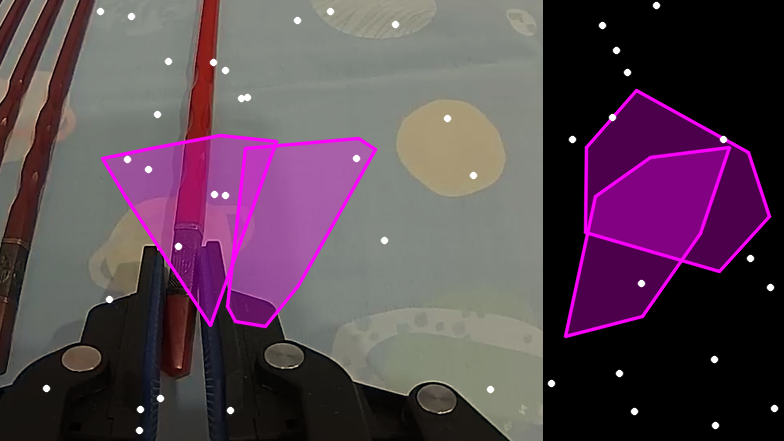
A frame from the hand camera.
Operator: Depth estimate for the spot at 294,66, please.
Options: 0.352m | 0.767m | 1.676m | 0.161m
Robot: 0.161m
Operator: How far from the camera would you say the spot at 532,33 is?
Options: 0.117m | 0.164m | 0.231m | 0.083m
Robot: 0.164m
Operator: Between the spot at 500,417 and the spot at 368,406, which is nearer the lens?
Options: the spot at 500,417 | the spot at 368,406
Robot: the spot at 368,406
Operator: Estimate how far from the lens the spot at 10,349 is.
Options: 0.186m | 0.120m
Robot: 0.120m
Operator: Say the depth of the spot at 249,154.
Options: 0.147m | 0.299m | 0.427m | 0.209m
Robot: 0.147m
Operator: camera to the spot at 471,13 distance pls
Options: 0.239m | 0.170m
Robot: 0.170m
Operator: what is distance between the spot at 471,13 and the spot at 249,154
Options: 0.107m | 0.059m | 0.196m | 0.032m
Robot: 0.107m
